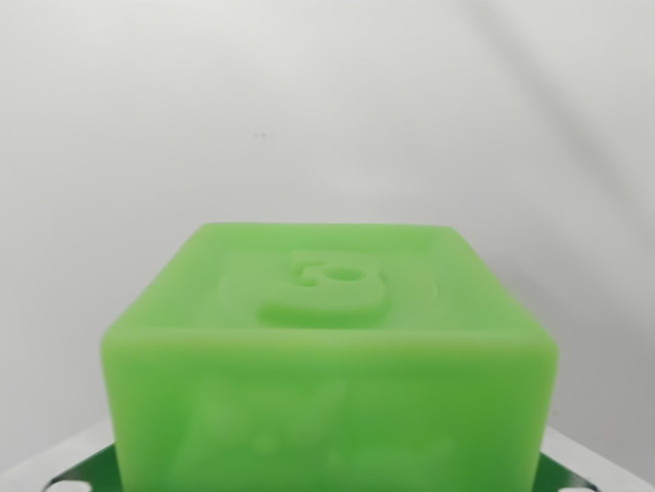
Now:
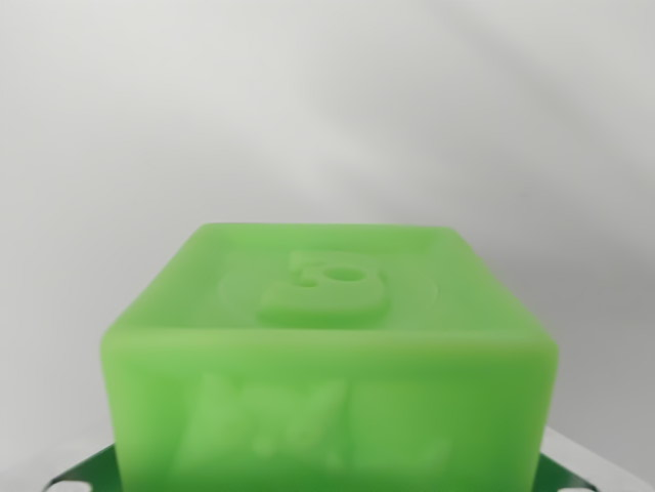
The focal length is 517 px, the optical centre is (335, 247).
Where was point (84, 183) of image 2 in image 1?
out of view
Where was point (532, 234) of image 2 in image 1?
[272, 192]
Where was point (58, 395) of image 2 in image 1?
out of view
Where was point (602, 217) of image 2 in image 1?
[368, 187]
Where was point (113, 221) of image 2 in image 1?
out of view
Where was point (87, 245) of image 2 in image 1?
out of view
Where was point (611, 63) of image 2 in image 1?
out of view
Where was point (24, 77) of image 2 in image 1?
out of view
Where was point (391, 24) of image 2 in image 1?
out of view
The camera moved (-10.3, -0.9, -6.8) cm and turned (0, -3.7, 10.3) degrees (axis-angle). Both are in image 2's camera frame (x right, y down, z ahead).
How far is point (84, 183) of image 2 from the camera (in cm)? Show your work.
Same point in image 1: out of view, so can't triangulate
Estimated depth ≈ 23.1 cm
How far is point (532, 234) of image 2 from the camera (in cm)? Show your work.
Same point in image 1: (272, 192)
Lens distortion: small
Without the rotation = (272, 192) rotated by (0, 3.7, -10.3) degrees = (297, 201)
Shift in x = 297 − 532 = -235 px
Pixels from centre = 297 − 335 = -38 px
Depth = (focal length × move right − pixels from centre × move ahead) / shift = (517 × (-10.3) − (-38) × (-6.8)) / (-235) = (-5325.1 − 258.4) / (-235) = -5583.5 / (-235) = 23.8 cm
